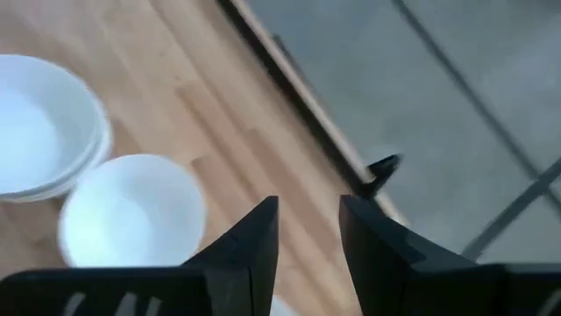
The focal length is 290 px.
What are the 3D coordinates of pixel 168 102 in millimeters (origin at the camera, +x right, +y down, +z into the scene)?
(-183, -88, 441)

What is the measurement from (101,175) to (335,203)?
0.332 metres

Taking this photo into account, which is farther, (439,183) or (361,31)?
(361,31)

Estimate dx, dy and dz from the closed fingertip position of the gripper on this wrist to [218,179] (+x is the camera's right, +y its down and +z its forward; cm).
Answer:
(-11.1, 1.3, 31.6)

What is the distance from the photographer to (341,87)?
5.136ft

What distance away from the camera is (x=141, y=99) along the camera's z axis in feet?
1.423

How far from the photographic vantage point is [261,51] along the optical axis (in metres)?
0.494

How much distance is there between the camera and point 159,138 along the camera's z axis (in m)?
0.424

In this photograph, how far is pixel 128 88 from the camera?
435mm

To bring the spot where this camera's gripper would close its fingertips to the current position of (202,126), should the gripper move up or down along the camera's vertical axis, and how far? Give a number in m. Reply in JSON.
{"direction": "up", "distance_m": 0.068}

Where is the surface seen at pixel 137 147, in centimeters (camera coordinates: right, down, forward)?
(-21.9, -1.6, 41.5)

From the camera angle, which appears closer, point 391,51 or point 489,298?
point 489,298

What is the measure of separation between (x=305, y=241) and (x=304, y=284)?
0.060 meters

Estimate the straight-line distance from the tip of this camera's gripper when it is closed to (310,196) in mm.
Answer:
339

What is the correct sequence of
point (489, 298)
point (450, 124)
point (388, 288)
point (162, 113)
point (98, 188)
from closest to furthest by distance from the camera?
point (489, 298)
point (388, 288)
point (98, 188)
point (162, 113)
point (450, 124)

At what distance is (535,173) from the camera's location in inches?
64.82

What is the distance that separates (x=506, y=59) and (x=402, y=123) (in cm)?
95.0

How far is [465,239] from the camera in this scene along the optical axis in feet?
4.776

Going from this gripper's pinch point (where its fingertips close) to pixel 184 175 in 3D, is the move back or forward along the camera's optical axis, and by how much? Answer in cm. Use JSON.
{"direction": "forward", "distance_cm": 29.5}

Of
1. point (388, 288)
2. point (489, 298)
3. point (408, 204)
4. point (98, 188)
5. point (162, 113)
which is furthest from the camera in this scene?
point (408, 204)

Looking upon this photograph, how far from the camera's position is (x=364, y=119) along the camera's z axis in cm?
153.5

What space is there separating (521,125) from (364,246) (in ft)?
7.149

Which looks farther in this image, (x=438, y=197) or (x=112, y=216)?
(x=438, y=197)

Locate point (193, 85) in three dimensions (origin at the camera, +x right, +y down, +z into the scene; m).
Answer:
(-0.149, -0.117, 0.455)

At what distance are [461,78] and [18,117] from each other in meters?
2.022

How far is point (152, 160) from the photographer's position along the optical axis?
15.62 inches

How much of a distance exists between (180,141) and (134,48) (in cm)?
17.4
